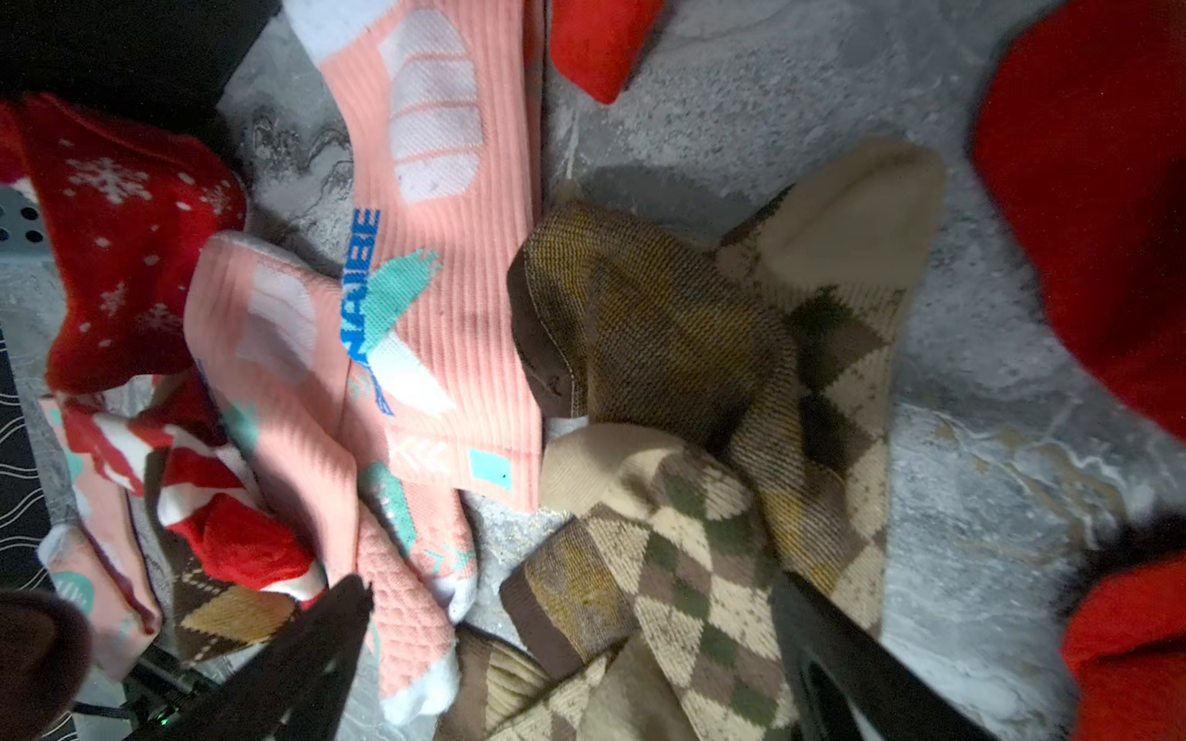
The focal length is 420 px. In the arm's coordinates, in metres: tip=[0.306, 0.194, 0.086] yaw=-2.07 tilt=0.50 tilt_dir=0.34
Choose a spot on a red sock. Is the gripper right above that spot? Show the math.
Red sock: pixel (1044, 171)
Going straight down, the gripper lands at: (623, 523)
Gap right in the picture: about 0.102 m
Gap up in the picture: about 0.095 m
Picture right, in the arm's axes = (cos(yaw), sin(yaw)) = (cos(-2.07), sin(-2.07)) = (-0.479, -0.878)
Picture up, in the arm's axes = (-sin(yaw), cos(yaw)) = (0.878, -0.479)
Move = gap right * picture right + gap up * picture up = 0.102 * (-0.479, -0.878) + 0.095 * (0.878, -0.479) = (0.035, -0.135) m
New position = tip + move = (0.306, 0.194) + (0.035, -0.135) = (0.341, 0.059) m
Distance to move = sqrt(0.035^2 + (-0.135)^2) = 0.139 m
Lined up (within 0.02 m)? 0.139 >= 0.02, so no
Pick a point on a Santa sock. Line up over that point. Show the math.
Santa sock: pixel (133, 189)
Going straight down, the gripper lands at: (623, 523)
Gap right in the picture: about -0.223 m
Gap up in the picture: about 0.108 m
Picture right, in the arm's axes = (cos(yaw), sin(yaw)) = (cos(-2.07), sin(-2.07)) = (-0.479, -0.878)
Picture up, in the arm's axes = (-sin(yaw), cos(yaw)) = (0.878, -0.479)
Move = gap right * picture right + gap up * picture up = -0.223 * (-0.479, -0.878) + 0.108 * (0.878, -0.479) = (0.202, 0.144) m
New position = tip + move = (0.306, 0.194) + (0.202, 0.144) = (0.508, 0.338) m
Distance to move = sqrt(0.202^2 + 0.144^2) = 0.248 m
Lined up before the move (within 0.02 m)? 0.248 >= 0.02, so no
